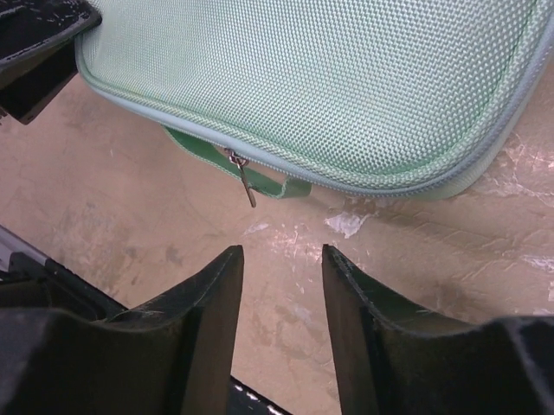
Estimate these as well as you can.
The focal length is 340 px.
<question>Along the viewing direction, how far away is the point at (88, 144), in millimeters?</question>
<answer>about 363 millimeters</answer>
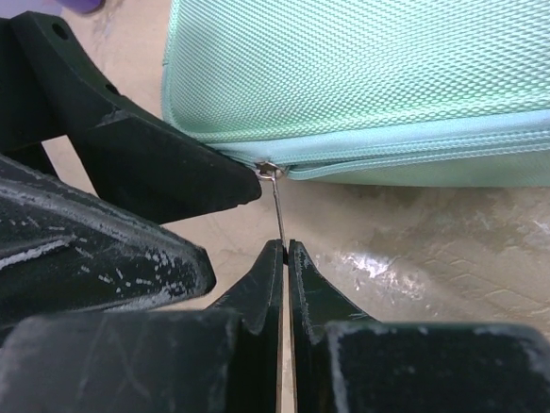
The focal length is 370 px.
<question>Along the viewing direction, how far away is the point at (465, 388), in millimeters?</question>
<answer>about 29 millimeters</answer>
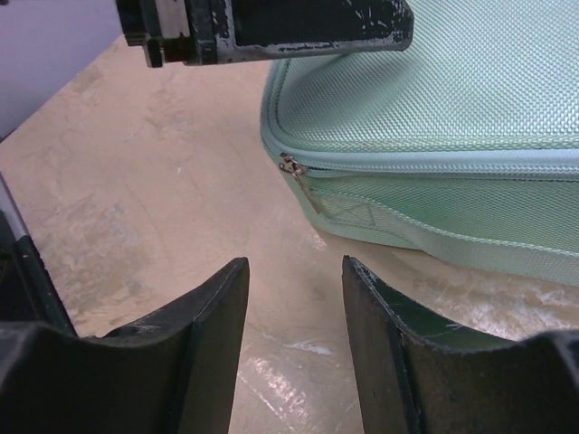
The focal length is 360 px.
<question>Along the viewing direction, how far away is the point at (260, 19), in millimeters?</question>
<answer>about 105 millimeters</answer>
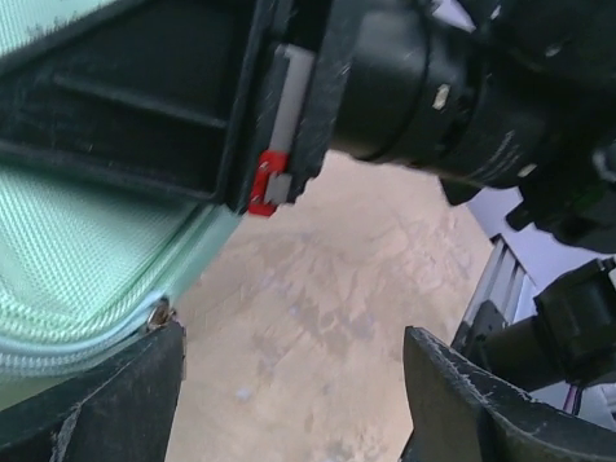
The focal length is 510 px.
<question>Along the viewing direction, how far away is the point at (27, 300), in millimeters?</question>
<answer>about 121 millimeters</answer>
